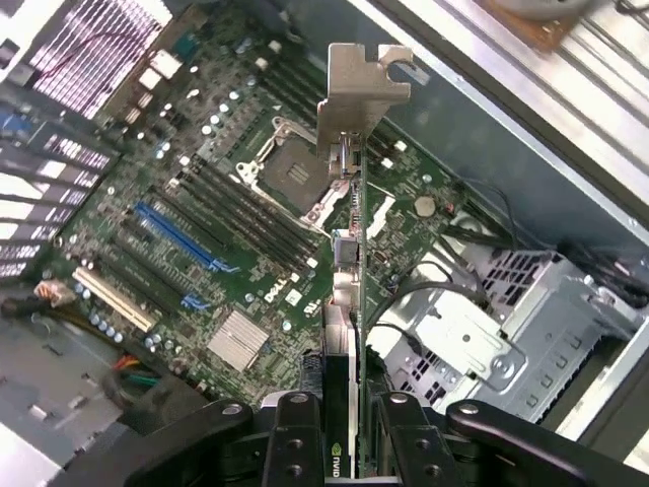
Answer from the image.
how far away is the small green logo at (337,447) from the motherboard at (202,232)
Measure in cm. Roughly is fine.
28
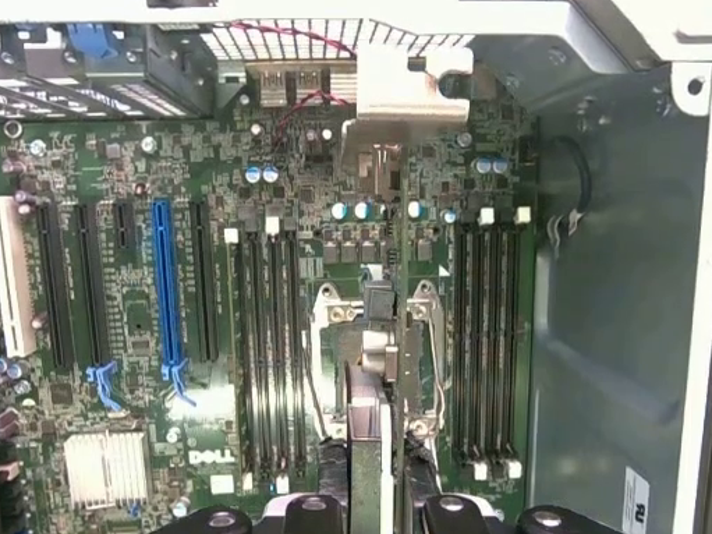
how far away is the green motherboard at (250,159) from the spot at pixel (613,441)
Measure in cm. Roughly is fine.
23
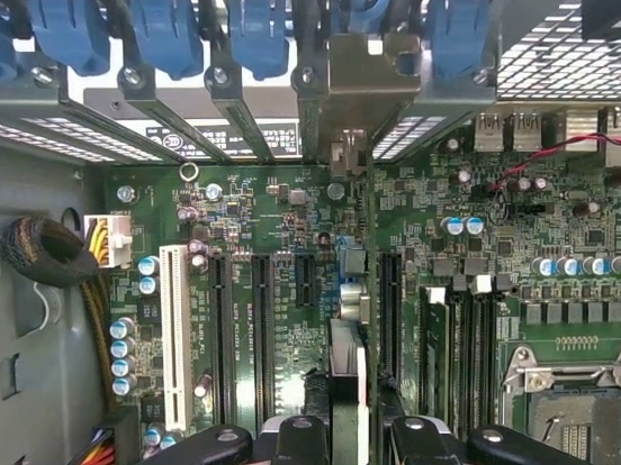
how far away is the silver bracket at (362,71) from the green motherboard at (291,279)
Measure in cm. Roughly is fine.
13
